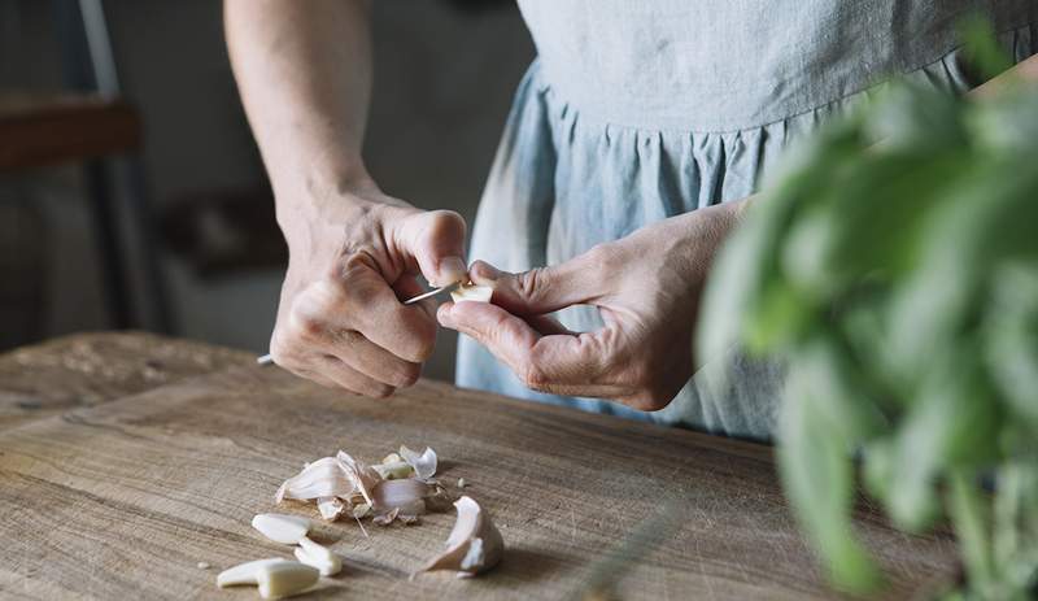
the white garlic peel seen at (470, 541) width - 3.0 cm
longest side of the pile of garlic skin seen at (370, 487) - 7.9 cm
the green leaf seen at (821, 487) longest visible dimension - 7.3 cm
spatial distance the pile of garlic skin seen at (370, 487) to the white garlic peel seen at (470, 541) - 9.6 cm
